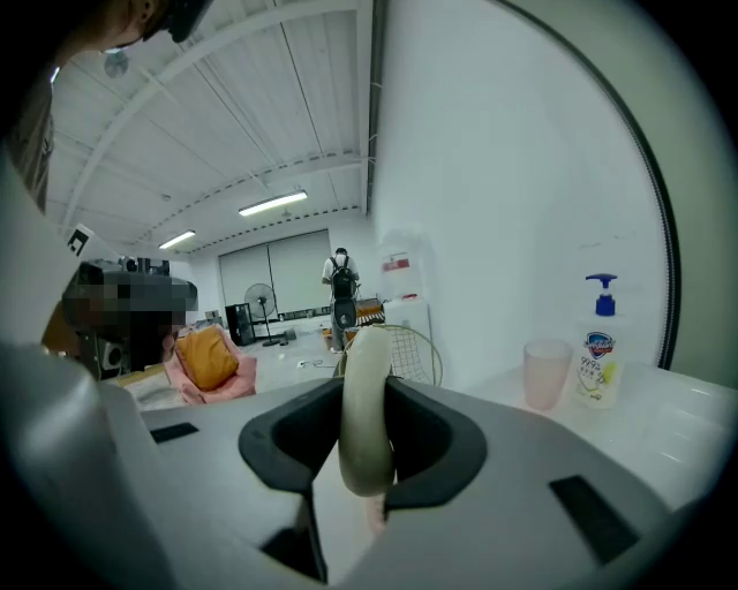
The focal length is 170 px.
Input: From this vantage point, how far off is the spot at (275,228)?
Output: around 4.23 meters
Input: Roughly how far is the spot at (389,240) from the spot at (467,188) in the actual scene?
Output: around 0.69 meters
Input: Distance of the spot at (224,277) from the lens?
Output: around 4.39 meters
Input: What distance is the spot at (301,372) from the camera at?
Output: around 2.27 meters
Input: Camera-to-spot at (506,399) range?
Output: around 0.24 meters
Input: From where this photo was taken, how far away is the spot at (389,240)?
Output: around 1.18 meters
